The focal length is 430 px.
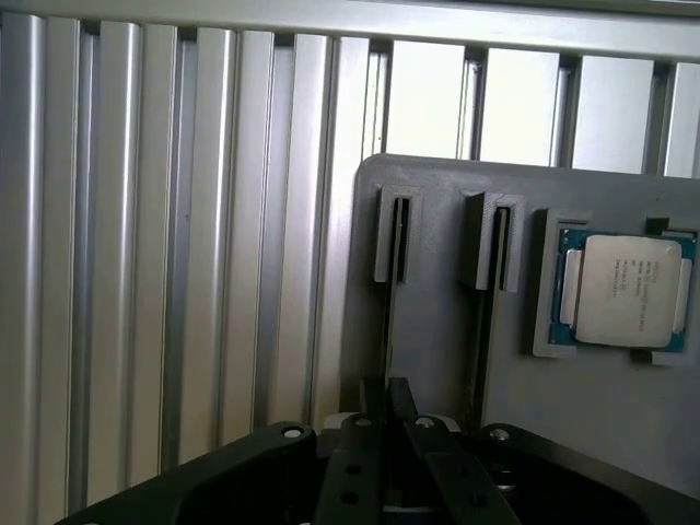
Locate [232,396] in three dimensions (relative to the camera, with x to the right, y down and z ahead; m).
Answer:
(-0.050, 0.056, 0.186)

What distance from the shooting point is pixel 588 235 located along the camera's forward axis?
0.528 ft

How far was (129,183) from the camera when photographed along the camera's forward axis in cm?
18.1

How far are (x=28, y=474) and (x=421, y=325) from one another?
0.598 ft

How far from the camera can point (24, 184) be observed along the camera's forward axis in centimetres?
18.0

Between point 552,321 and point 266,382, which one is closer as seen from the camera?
point 552,321

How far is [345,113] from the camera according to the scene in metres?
0.179

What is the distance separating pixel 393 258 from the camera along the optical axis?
153mm

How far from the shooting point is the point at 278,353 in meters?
0.184

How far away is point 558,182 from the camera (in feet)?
0.566

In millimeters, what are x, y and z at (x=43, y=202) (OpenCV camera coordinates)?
(-130, -28, 181)

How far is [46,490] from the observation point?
18.6 cm

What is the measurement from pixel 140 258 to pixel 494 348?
15.3 centimetres

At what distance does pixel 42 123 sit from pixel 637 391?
273 millimetres

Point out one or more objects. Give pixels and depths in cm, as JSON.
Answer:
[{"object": "ram", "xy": [391, 316], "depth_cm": 15.8}, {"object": "grey holder", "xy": [438, 328], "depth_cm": 17.5}]

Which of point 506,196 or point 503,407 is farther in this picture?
point 503,407

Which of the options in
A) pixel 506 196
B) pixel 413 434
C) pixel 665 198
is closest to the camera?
pixel 413 434

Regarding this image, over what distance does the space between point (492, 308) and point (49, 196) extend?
7.37 inches
